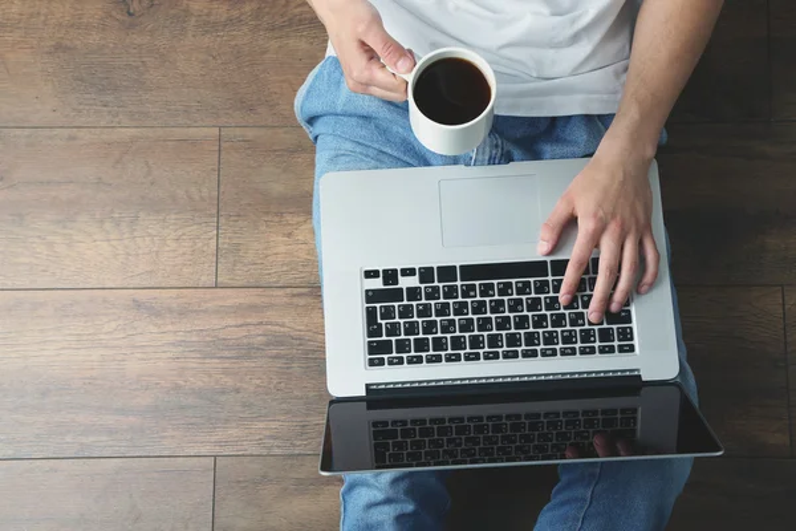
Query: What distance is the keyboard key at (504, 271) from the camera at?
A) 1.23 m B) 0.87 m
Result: A
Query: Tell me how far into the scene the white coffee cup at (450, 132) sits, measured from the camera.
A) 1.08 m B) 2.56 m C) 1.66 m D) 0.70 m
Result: A
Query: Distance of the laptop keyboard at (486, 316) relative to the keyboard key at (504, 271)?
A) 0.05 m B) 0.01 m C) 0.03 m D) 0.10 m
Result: A
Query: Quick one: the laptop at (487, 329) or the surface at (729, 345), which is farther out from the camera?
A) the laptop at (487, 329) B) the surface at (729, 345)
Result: B
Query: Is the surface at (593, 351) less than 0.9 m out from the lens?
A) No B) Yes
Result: A
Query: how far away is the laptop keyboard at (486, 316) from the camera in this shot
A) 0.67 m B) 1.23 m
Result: B
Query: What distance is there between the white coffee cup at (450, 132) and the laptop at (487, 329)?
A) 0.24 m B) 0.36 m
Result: A
